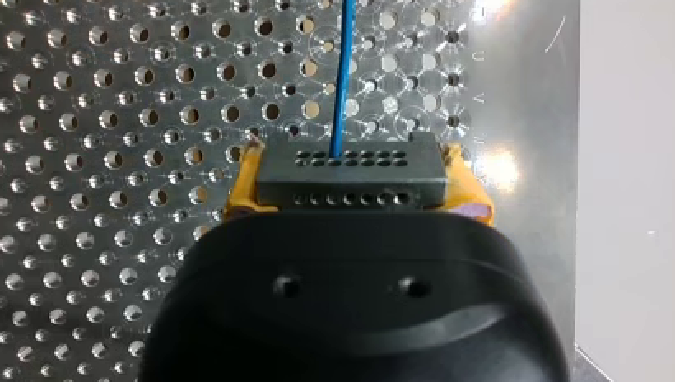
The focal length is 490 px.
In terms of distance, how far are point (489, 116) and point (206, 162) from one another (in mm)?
144

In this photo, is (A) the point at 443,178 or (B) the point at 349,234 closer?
(B) the point at 349,234

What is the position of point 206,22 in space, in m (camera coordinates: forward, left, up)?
(0.240, 0.063, 0.081)

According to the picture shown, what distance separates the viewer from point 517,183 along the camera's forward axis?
25.2cm

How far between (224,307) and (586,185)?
241 mm

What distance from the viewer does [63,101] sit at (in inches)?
9.60

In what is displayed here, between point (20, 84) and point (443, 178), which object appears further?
point (20, 84)

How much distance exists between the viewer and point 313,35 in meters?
0.240

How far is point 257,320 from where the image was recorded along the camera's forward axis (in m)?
0.069

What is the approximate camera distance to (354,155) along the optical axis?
12.3cm

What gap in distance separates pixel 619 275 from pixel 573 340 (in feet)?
0.148

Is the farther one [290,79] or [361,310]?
[290,79]

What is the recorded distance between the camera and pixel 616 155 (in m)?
0.259

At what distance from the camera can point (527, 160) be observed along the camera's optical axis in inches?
9.84

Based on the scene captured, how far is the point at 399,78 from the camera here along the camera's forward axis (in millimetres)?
244

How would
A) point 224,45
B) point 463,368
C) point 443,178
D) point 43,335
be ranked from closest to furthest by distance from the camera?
1. point 463,368
2. point 443,178
3. point 224,45
4. point 43,335

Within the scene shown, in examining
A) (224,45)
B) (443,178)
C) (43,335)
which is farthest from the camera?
(43,335)

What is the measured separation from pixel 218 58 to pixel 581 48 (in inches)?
7.09

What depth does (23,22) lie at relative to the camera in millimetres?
239

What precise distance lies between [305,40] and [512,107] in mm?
108

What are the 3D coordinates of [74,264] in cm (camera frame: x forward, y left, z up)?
(25.5, 13.6, -3.8)

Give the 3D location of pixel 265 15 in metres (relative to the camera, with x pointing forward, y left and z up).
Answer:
(0.239, 0.035, 0.084)

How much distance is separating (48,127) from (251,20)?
0.114 metres
